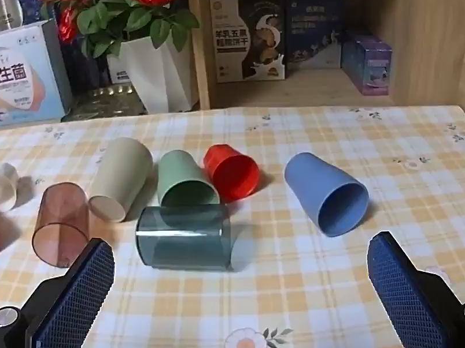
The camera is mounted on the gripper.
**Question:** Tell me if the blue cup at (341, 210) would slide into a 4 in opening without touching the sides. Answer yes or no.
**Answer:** yes

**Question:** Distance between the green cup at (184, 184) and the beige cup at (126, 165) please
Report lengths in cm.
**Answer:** The distance is about 8.5 cm.

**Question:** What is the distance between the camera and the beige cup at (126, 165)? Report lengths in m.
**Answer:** Depth: 0.457 m.

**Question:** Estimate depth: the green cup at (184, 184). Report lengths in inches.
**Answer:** Roughly 17.3 in.

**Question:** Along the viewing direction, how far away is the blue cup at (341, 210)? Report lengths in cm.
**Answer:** It's about 42.9 cm away.

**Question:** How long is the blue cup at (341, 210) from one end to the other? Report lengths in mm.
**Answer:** Around 119 mm, longest side.

